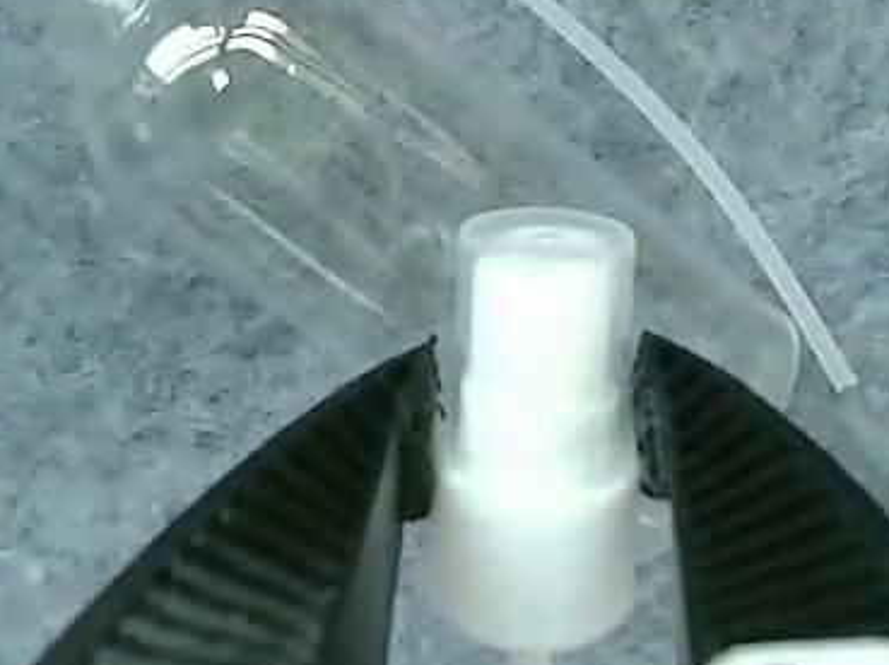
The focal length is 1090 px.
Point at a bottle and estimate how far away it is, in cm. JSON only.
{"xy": [258, 104], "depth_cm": 16.5}
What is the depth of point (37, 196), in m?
0.171
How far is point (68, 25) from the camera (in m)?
0.164
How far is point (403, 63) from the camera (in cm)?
16.1
